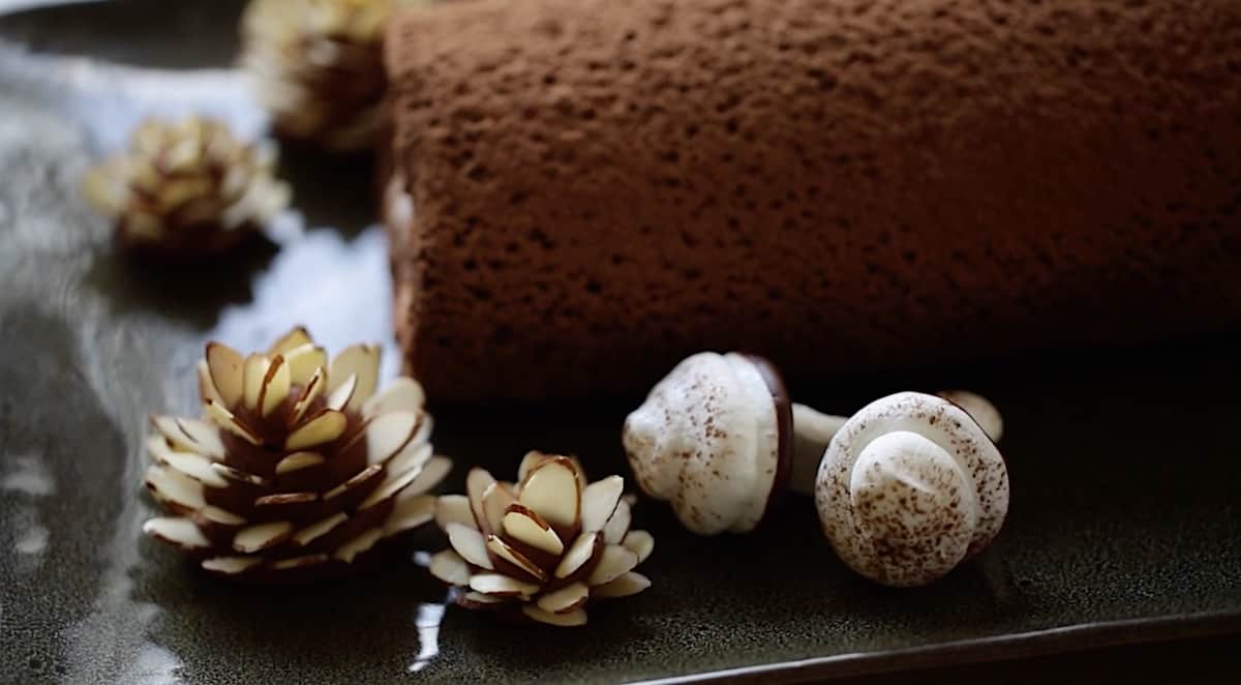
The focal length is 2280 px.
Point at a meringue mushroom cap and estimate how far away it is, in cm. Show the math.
Pixel: (911, 489)
Endpoints: (842, 559), (975, 422)
Apparent size = √((975 − 842)² + (559 − 422)²) = 191 px
Actual size ≈ 2.9 cm
Depth = focal length × actual size / apparent size = 2280 × 2.9 / 191 = 34.6 cm
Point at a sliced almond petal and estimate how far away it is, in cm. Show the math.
Pixel: (184, 462)
Endpoints: (147, 442), (228, 484)
Apparent size = √((228 − 147)² + (484 − 442)²) = 91 px
Actual size ≈ 1.5 cm
Depth = focal length × actual size / apparent size = 2280 × 1.5 / 91 = 37.6 cm
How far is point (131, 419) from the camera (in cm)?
41.1
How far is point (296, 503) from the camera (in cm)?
36.2
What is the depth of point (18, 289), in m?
0.446
